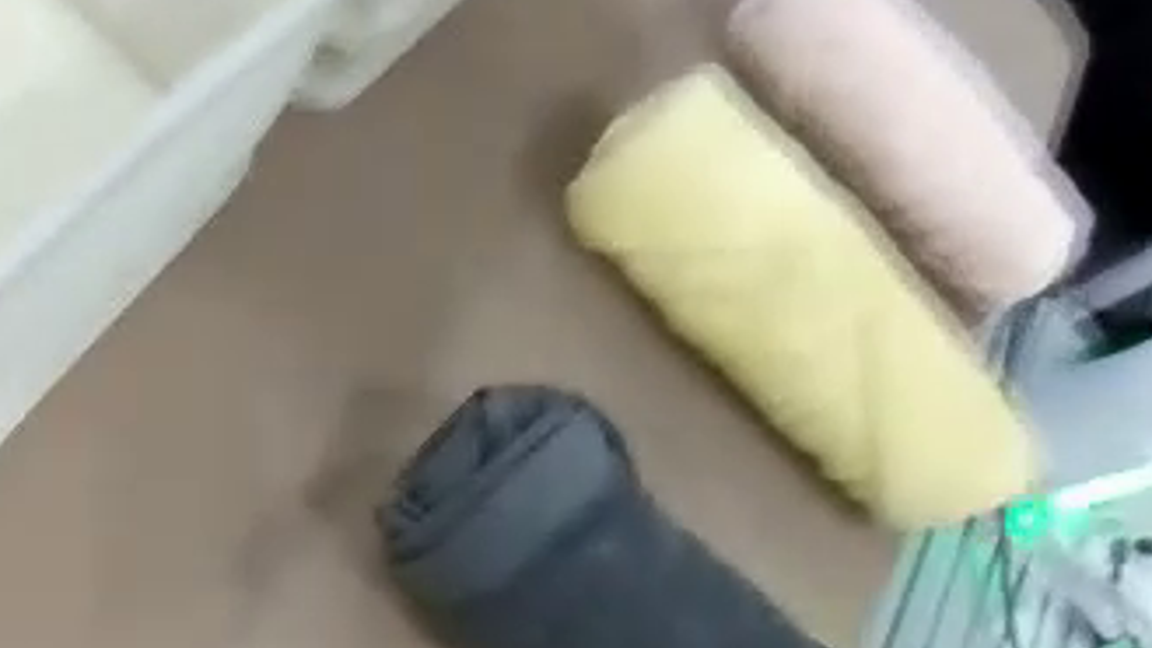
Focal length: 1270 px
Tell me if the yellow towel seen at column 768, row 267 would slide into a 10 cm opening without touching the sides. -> yes
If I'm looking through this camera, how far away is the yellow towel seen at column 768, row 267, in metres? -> 0.489 m
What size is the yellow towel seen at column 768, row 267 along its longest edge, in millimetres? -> 225 mm
